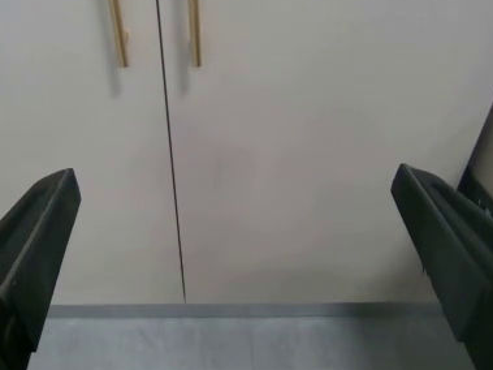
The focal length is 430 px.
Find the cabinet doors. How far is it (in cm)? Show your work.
Pixel: (314, 155)
Endpoints: (172, 130), (479, 130)
Size in pixels = 479 - 172 = 307 px
Physical size ≈ 40.0 cm
Distance = focal length * physical size / size in pixels = 430 * 40.0 / 307 = 56.0 cm
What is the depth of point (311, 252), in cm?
69.7
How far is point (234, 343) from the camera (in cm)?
83.9
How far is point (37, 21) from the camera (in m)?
0.457
